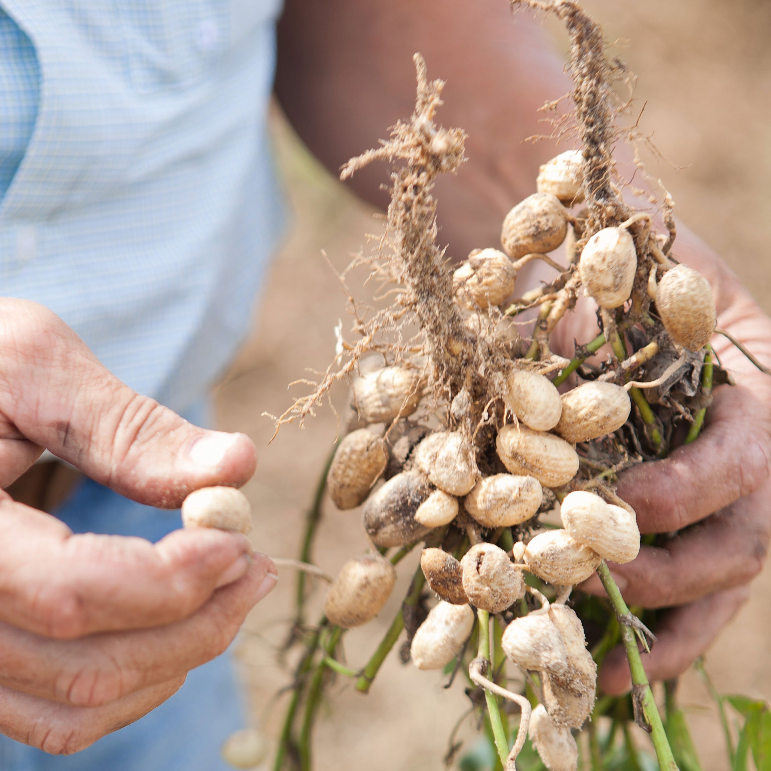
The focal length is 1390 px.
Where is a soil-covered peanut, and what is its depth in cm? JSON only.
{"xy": [687, 307], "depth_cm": 35.3}
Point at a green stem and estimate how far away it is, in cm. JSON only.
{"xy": [656, 726], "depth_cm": 35.5}
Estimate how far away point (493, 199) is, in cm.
52.7
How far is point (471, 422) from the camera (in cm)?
36.7
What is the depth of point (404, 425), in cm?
39.0
